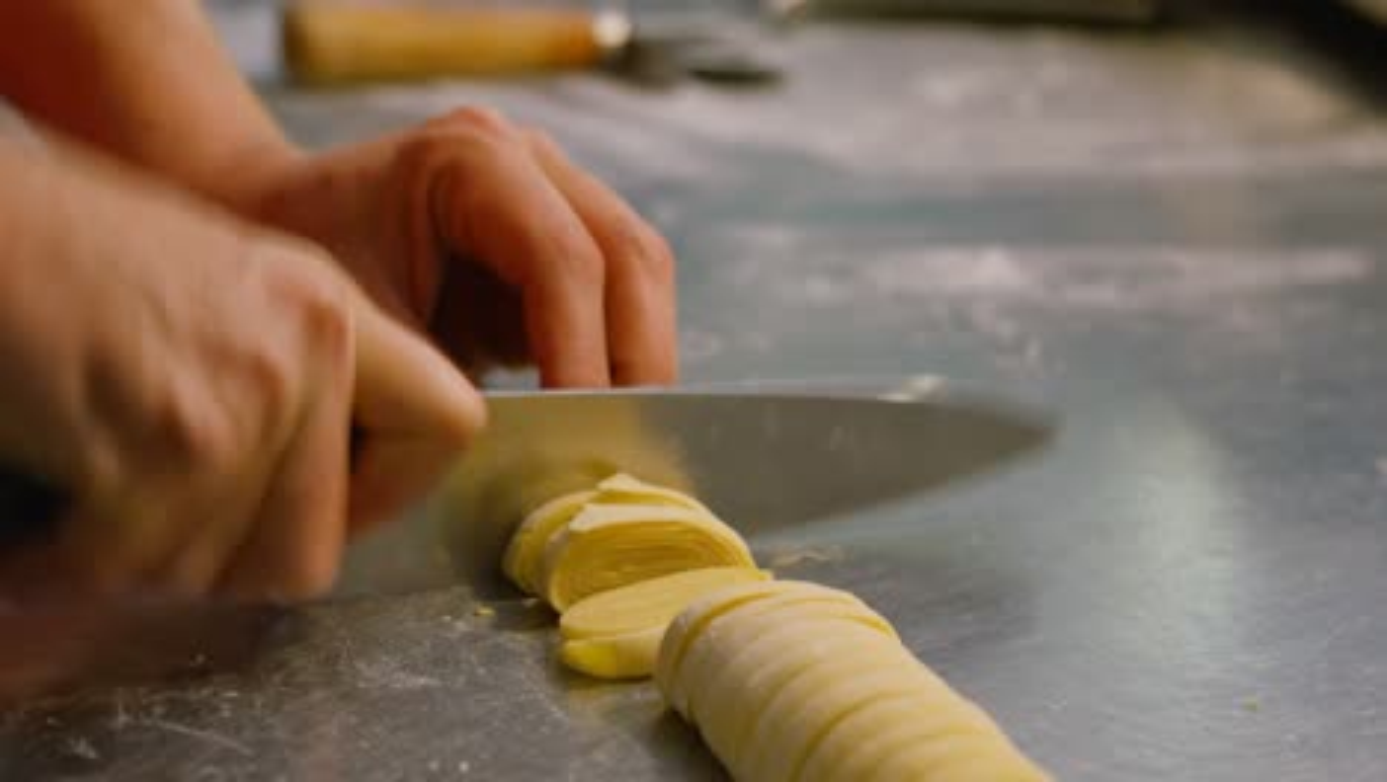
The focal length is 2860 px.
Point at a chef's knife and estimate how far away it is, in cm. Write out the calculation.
Location: (694, 457)
Endpoints: (351, 552), (1038, 416)
Apparent size = √((1038 − 351)² + (552 − 416)²) = 700 px
Real size ≈ 19.0 cm
Distance from the camera = focal length × real size / apparent size = 2860 × 19.0 / 700 = 77.6 cm
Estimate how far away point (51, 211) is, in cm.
54.8
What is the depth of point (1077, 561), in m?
0.79
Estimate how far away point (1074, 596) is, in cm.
76.2
